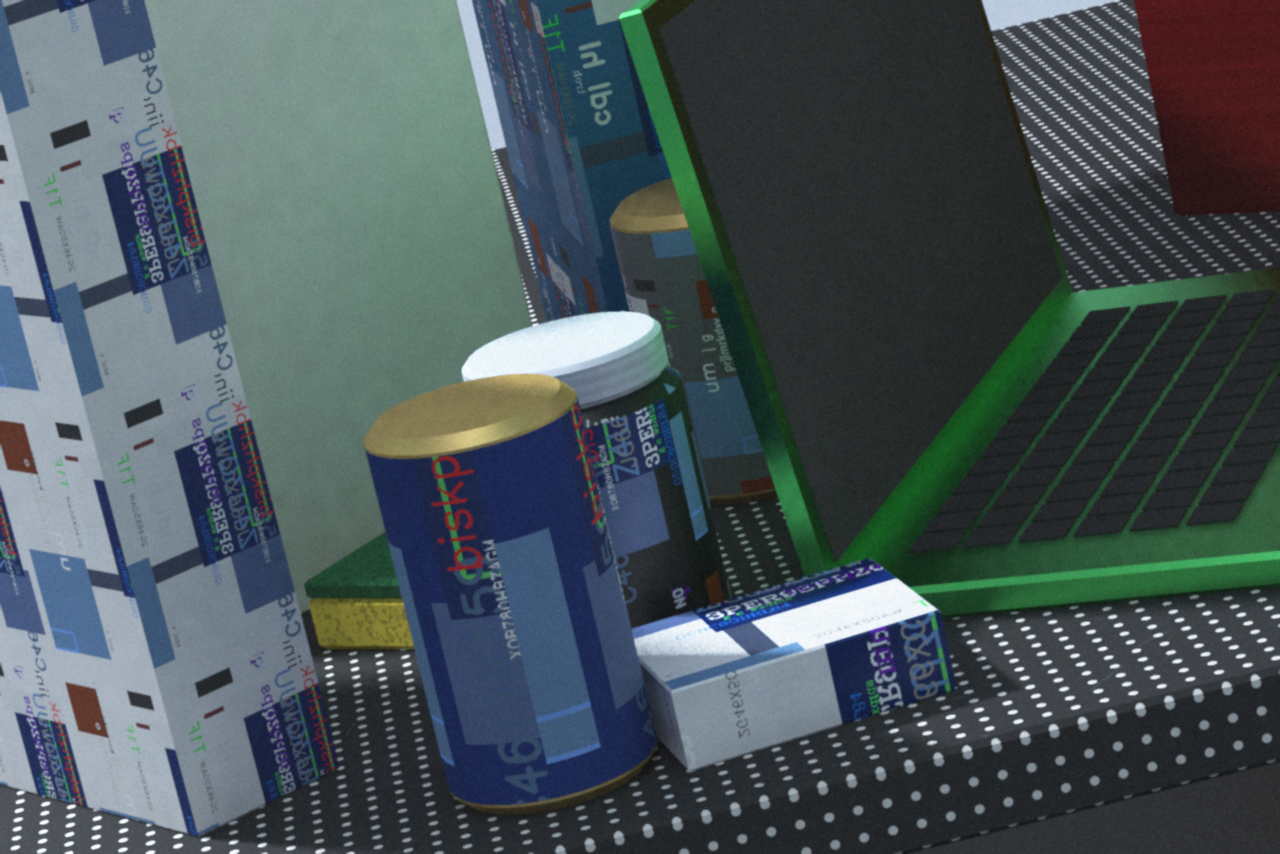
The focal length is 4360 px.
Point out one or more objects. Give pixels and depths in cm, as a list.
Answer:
- box (790,662): 132.6 cm

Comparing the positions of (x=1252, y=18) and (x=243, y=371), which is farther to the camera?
(x=1252, y=18)

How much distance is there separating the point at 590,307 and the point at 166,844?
403 millimetres

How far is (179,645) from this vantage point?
135.5 cm

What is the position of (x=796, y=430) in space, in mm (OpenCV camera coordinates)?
(51, 1, 1415)

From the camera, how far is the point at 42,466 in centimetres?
136.0

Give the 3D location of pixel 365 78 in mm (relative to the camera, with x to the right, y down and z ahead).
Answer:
(-98, -124, 1555)

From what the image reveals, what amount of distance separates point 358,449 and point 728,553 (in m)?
0.145

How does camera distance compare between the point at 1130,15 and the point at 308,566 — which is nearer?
the point at 308,566

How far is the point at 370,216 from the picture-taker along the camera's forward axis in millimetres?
1563

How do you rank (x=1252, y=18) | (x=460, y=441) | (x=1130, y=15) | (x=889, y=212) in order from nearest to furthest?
(x=460, y=441), (x=889, y=212), (x=1252, y=18), (x=1130, y=15)

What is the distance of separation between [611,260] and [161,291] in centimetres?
34.2

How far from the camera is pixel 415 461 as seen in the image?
1.290 meters

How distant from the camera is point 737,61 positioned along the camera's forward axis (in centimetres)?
143.6

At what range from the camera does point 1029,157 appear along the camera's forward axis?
5.570 ft

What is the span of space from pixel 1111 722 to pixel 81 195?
0.349 m

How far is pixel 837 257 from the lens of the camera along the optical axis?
4.863ft

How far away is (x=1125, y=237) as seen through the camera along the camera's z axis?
1.822m
